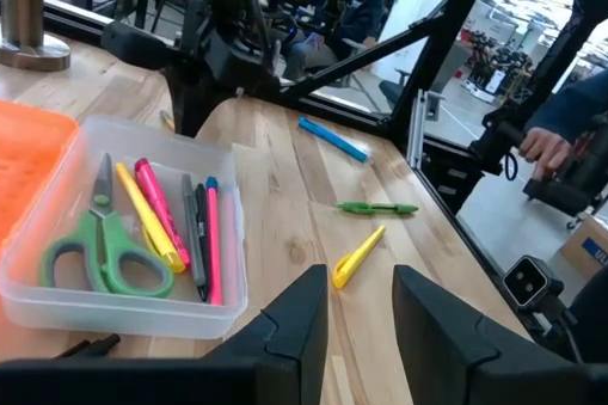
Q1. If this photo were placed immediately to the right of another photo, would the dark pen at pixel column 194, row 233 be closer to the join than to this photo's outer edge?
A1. yes

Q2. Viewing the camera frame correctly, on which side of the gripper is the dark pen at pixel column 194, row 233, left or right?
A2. left

